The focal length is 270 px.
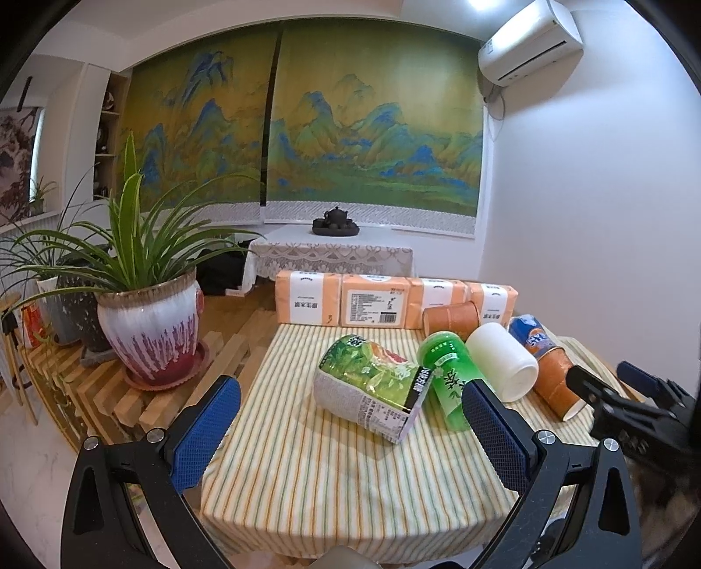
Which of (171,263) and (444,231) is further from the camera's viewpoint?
(444,231)

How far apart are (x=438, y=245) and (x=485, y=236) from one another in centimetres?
38.5

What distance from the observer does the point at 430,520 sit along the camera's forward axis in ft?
0.52

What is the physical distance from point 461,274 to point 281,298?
5.756 ft

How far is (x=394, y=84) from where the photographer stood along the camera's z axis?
1403mm

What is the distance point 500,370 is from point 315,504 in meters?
0.25

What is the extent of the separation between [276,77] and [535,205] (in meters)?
1.87

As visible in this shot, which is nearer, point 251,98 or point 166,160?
point 251,98

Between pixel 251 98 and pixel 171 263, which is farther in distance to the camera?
pixel 251 98

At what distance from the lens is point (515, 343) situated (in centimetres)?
30.6

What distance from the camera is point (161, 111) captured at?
1.37m

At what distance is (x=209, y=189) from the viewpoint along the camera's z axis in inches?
64.81

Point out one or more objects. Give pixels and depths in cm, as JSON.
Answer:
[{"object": "potted plant", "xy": [149, 324], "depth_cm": 24.4}, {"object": "green-labelled bottle", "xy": [373, 390], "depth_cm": 22.5}]

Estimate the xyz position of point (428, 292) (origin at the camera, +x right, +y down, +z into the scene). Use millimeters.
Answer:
(135, -9, 459)

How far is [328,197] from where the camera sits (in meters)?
1.72

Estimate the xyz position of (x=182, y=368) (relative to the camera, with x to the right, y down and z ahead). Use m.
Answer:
(-0.232, 0.097, 0.308)

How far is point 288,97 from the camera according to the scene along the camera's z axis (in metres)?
1.43

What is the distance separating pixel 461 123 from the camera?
1.50 metres
